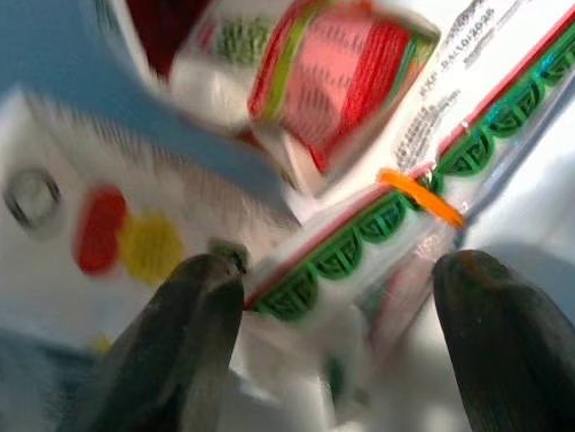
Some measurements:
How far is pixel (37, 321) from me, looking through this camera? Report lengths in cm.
The depth is 10.2 cm.
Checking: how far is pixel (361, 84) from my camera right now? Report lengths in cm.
Its depth is about 11.2 cm.
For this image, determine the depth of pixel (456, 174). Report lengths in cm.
10.6 cm or so.
